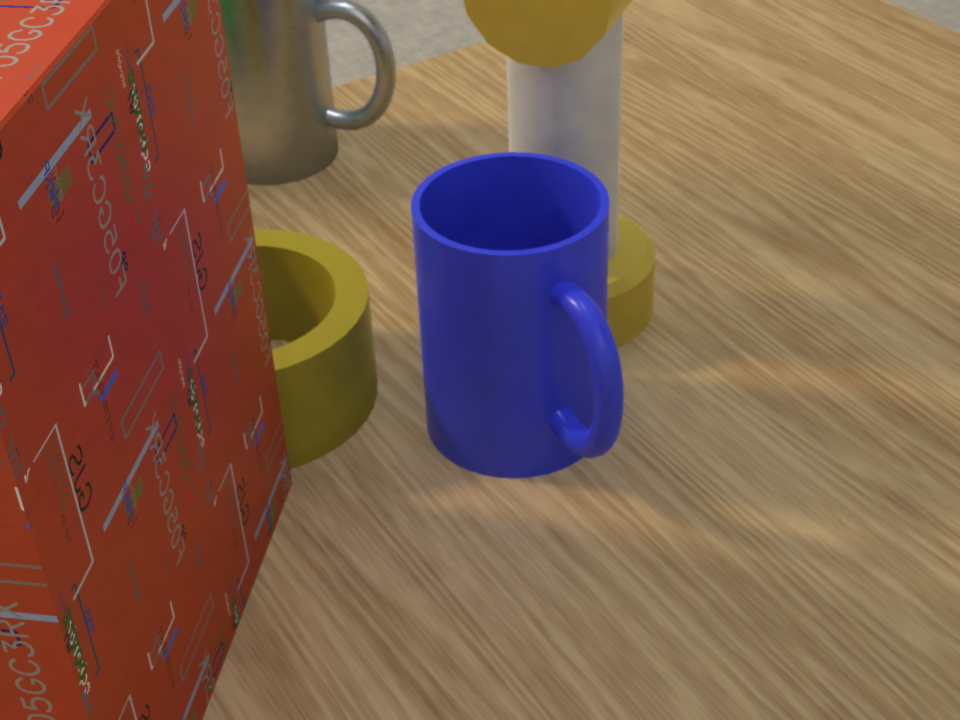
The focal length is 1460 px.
Prompt: Tell me: point (624, 195) or the mug @ (516, 314), which is nearer the camera?
Response: the mug @ (516, 314)

Prompt: Which one is closer up, point (332, 434) or point (389, 118)?
Response: point (332, 434)

Prompt: Point (344, 63) — depth?
Response: ~236.4 cm

Prompt: Check whether the distance from the camera to point (890, 254) exceeds 40 cm.
Response: yes

Prompt: Taking depth into account, what's the distance between point (769, 564) and point (624, 195)?
Response: ~25.5 cm

Prompt: Range to point (304, 175)?
Response: ~73.8 cm

Prompt: What's the depth of point (769, 564) in this frame?
Response: ~51.3 cm

Prompt: Distance, point (344, 63) to the mug @ (516, 314)?
Response: ~192.7 cm

